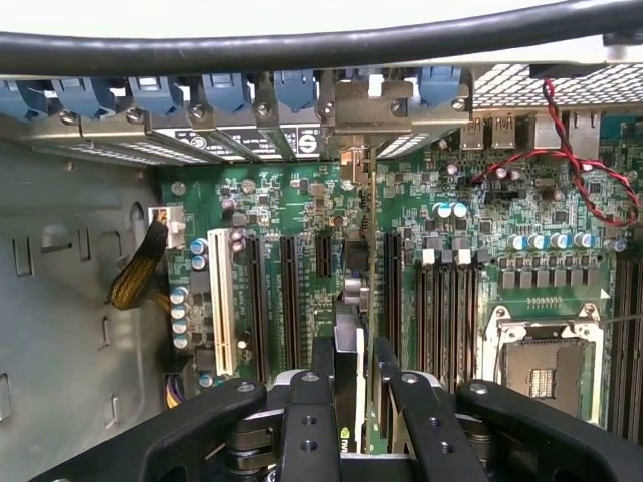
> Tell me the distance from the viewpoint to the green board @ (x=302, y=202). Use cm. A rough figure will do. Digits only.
24
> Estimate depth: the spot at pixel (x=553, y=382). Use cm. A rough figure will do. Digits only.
25
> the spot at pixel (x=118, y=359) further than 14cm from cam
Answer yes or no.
Yes.
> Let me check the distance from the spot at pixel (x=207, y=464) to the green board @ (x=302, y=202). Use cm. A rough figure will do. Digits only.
16
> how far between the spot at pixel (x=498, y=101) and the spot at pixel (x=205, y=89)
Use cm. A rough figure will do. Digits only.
14
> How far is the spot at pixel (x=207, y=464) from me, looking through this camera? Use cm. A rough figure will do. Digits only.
9
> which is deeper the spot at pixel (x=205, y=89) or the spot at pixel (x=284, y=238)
spot at pixel (x=284, y=238)
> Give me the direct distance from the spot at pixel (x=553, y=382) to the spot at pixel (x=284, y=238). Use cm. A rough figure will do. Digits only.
19
